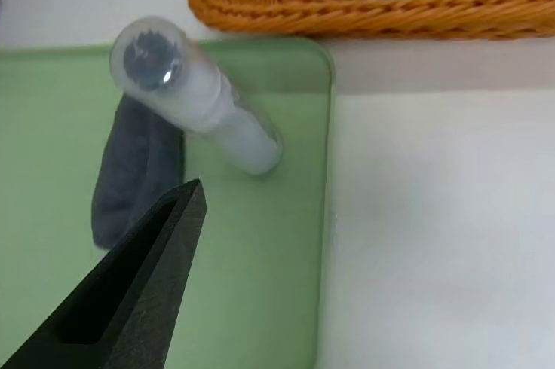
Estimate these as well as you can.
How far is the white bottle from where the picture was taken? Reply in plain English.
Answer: The depth is 22.5 cm.
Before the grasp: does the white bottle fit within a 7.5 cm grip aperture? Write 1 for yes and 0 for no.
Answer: 1
